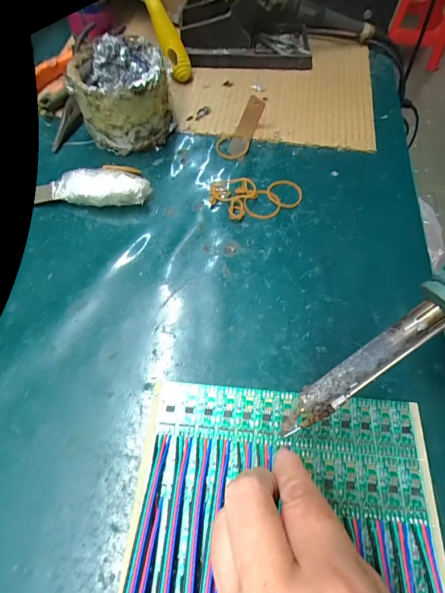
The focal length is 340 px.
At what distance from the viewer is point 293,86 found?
379 mm

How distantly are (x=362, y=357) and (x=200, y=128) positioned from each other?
10.90 inches

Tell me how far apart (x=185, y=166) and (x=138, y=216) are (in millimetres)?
71

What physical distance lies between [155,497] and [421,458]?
15.6 cm

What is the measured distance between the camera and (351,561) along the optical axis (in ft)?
0.394

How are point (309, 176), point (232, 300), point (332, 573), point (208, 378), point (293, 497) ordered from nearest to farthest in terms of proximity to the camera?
point (332, 573), point (293, 497), point (208, 378), point (232, 300), point (309, 176)

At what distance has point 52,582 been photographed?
0.174 m

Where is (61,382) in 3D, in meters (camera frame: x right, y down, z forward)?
(-0.105, 0.056, 0.222)

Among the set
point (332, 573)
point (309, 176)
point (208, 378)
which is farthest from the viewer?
point (309, 176)

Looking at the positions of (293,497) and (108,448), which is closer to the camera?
(293,497)

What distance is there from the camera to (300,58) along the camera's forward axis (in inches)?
15.02

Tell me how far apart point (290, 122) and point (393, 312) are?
0.217 metres

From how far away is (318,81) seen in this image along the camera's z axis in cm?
37.5

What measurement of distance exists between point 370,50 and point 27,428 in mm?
523

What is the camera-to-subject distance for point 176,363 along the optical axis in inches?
9.03

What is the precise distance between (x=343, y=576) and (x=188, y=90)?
411mm

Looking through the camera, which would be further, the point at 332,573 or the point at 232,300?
the point at 232,300

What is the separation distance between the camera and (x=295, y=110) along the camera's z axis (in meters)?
0.350

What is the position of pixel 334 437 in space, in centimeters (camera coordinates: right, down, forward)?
(6.7, 8.5, 20.6)

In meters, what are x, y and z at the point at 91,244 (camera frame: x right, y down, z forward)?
(-0.106, -0.042, 0.276)

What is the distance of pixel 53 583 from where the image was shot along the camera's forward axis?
173 mm

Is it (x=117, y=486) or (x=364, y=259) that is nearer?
(x=117, y=486)

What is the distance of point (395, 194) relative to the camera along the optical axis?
1.011 feet
